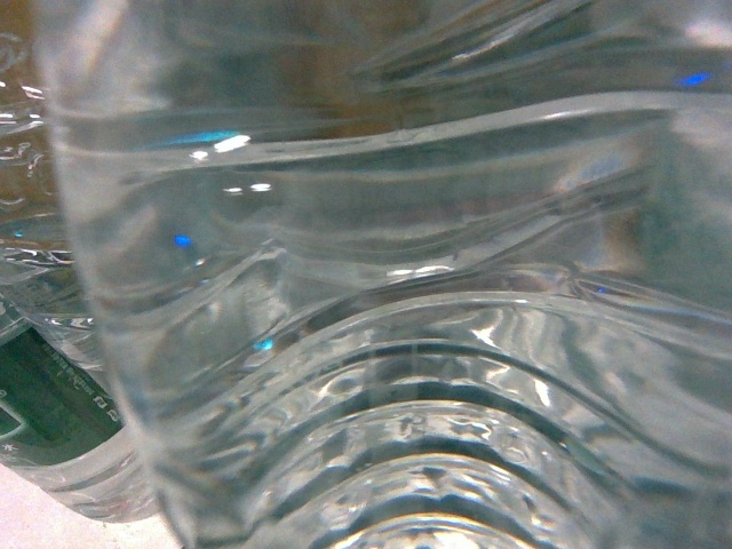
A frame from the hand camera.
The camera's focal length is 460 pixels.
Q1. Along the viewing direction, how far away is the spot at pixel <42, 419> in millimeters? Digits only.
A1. 141

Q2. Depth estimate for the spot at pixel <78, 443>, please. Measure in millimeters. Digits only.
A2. 152

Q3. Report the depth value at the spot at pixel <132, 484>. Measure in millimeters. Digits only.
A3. 178

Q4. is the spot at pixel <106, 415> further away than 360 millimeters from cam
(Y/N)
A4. N

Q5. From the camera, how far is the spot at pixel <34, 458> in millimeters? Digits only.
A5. 150

